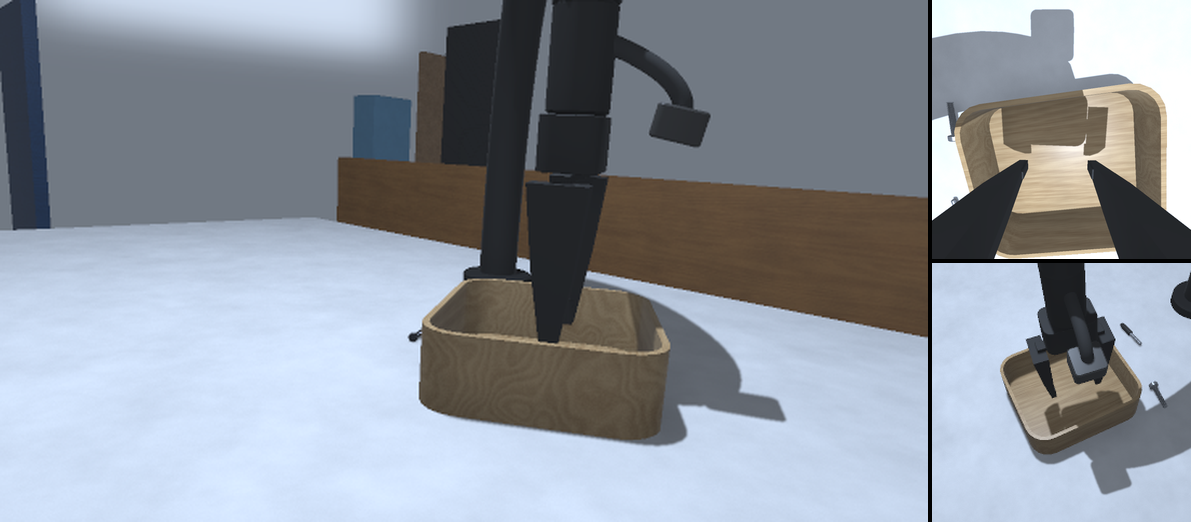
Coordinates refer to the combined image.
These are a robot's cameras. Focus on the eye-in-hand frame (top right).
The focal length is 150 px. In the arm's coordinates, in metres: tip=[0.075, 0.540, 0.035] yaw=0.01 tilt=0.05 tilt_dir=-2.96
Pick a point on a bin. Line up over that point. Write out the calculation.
Bin: at (1061, 158)
Where the gripper would land: (1059, 155)
Error right in the image ≈ 0.003 m
Error up in the image ≈ -0.005 m
Image right, in the arm's axes = (cos(yaw), sin(yaw)) = (cos(0.01), sin(0.01)) = (1.000, 0.010)
Image up, in the arm's axes = (-sin(yaw), cos(yaw)) = (-0.010, 1.000)
Move = error right · image right + error up · image up = 0.003 · (1.000, 0.010) + (-0.005) · (-0.010, 1.000) = (0.003, -0.005) m
New position = tip + move = (0.075, 0.540) + (0.003, -0.005) = (0.078, 0.535) m
Length of the move = √(0.003² + (-0.005)²) = 0.006 m
Lined up before the move (within 0.02 m)? 0.006 < 0.02, so yes
